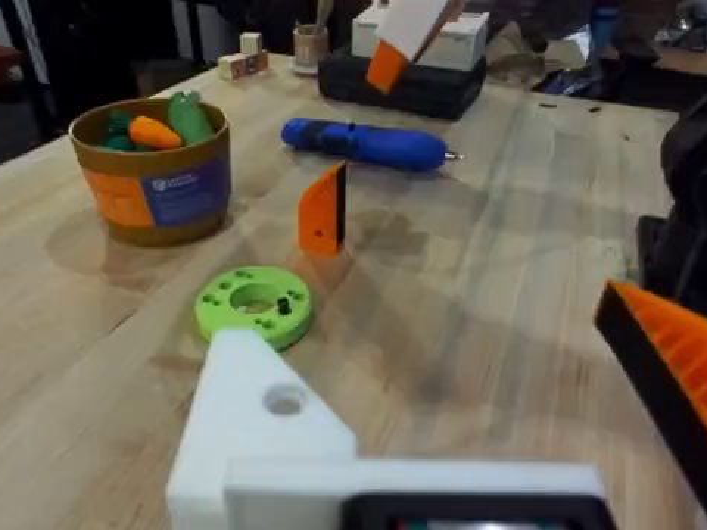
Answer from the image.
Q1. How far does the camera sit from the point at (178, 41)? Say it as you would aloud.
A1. two hundred seventy-two centimetres

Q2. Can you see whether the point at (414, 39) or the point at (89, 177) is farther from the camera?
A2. the point at (89, 177)

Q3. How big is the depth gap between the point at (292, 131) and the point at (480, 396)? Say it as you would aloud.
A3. thirty-one centimetres

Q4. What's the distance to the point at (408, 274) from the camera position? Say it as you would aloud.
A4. forty-eight centimetres

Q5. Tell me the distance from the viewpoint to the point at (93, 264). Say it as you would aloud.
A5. forty-eight centimetres

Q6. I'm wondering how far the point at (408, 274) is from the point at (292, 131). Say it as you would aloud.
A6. twenty-nine centimetres

